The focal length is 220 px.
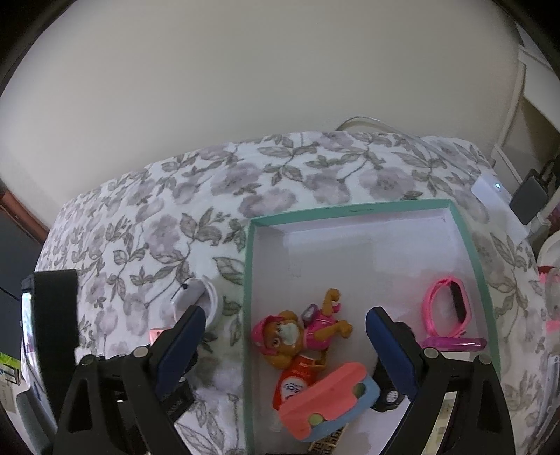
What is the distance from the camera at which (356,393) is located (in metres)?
0.12

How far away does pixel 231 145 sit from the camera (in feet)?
1.14

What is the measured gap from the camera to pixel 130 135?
347 millimetres

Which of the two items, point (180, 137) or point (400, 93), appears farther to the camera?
point (180, 137)

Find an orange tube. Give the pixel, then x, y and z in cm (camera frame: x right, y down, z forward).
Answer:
[292,380], at (0.7, 10.4, 14.5)

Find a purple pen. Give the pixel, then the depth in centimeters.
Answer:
(455, 343), 12.2 centimeters

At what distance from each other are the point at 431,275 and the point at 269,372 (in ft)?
0.60

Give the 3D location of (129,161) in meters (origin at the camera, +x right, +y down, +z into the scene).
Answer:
(-0.385, -0.212, 0.405)

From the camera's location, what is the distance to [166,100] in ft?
0.96

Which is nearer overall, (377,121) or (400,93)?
(400,93)

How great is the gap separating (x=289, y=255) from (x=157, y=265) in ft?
0.58

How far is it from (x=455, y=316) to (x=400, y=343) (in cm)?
14.8

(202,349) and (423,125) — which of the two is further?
(423,125)

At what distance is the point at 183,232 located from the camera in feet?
0.88

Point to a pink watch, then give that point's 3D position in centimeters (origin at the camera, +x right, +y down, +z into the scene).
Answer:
(448, 308), at (16.3, 6.1, 16.1)

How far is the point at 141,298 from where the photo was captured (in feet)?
0.76

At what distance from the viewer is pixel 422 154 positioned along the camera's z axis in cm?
26.8

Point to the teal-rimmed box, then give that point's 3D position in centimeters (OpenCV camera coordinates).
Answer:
[247, 298], at (-3.2, 4.5, 18.2)

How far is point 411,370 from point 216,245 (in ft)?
0.76

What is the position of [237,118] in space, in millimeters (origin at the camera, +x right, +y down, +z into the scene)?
(-85, -236, 338)

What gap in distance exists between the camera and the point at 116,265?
0.879 ft
